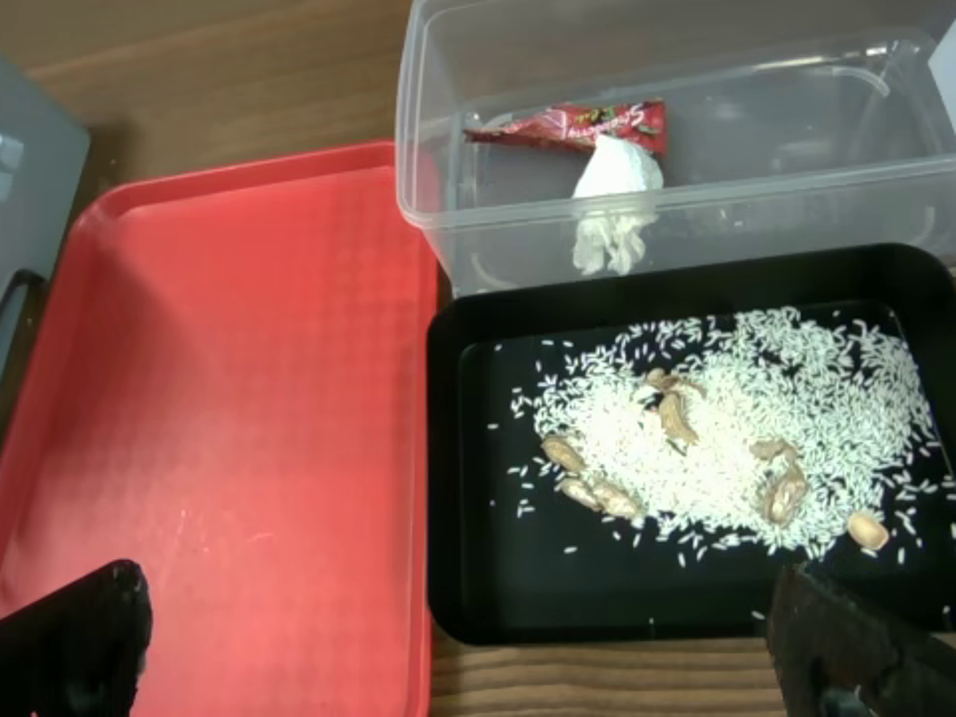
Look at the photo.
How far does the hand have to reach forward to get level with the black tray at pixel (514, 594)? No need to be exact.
18 cm
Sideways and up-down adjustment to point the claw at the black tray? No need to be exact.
3 cm to the right, 18 cm down
